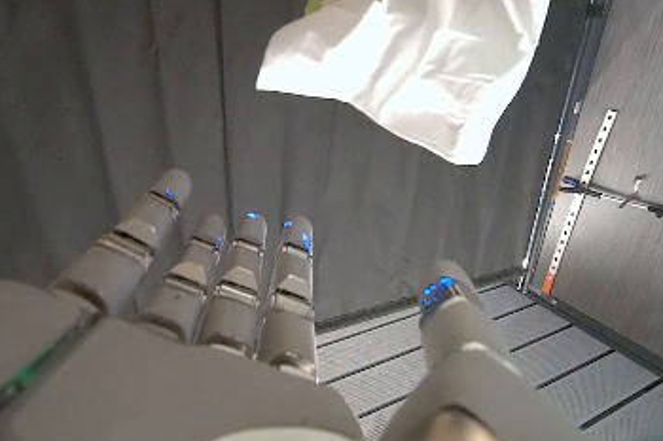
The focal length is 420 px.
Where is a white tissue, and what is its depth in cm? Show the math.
Location: (421, 57)
Endpoints: (318, 11), (518, 86)
Apparent size = sqrt((518 - 318)^2 + (86 - 11)^2) = 214 px
True size ≈ 7.7 cm
Depth = focal length * true size / apparent size = 420 * 7.7 / 214 = 15.1 cm
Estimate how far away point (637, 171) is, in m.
1.629
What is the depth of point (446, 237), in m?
0.910
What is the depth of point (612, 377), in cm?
172.0
